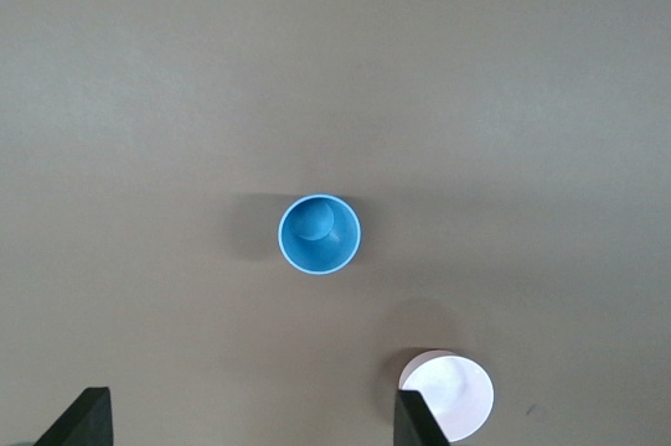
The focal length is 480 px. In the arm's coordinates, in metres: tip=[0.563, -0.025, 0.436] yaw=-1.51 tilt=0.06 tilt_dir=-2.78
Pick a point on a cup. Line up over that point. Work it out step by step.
Cup: pixel (319, 228)
Spot straight below the gripper: (268, 235)
Gap right in the image ≈ 0.064 m
Gap up in the image ≈ 0.007 m
Image right, in the arm's axes = (cos(yaw), sin(yaw)) = (cos(-1.51), sin(-1.51)) = (0.061, -0.998)
Image up, in the arm's axes = (-sin(yaw), cos(yaw)) = (0.998, 0.061)
Move = gap right × image right + gap up × image up = 0.064 × (0.061, -0.998) + 0.007 × (0.998, 0.061) = (0.011, -0.063) m
Target = tip + move = (0.563, -0.025) + (0.011, -0.063) = (0.574, -0.088) m
Distance to move = √(0.011² + (-0.063)²) = 0.064 m
Lined up already (within 0.02 m)? 0.064 ≥ 0.02, so no
